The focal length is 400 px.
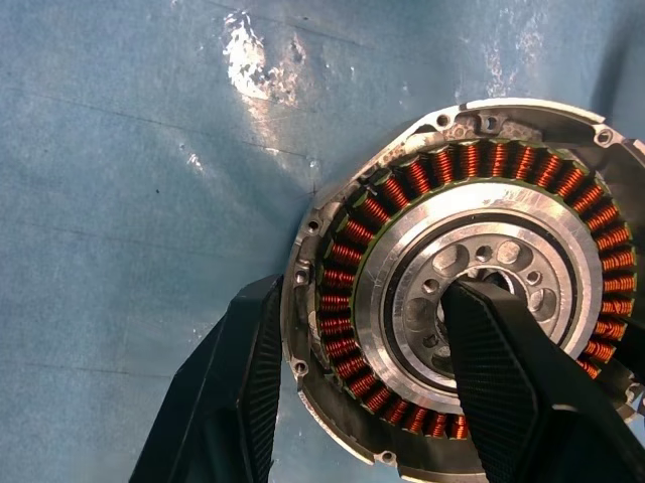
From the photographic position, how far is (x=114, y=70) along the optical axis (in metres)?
0.105

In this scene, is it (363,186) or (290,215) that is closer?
(363,186)

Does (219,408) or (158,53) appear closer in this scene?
(219,408)

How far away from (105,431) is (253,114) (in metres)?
0.102

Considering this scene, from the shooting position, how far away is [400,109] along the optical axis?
0.119 meters

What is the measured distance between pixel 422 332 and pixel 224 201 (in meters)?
0.065

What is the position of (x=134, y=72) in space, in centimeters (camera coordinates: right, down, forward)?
(-5.0, -4.5, 10.6)

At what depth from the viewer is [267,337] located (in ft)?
0.259

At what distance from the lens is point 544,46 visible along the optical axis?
0.126 meters

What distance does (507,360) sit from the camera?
6.7 cm

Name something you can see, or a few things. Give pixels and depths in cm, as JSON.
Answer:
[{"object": "motor housing", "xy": [413, 264], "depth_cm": 9.5}]

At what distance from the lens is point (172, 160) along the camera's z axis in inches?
4.33

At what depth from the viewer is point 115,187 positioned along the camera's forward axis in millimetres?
108

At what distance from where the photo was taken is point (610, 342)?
104 millimetres

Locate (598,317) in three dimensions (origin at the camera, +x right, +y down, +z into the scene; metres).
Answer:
(0.073, 0.020, 0.103)

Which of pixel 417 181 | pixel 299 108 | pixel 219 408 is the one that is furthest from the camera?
pixel 299 108

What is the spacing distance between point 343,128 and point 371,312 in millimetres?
55

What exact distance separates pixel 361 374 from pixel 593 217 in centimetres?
6.9
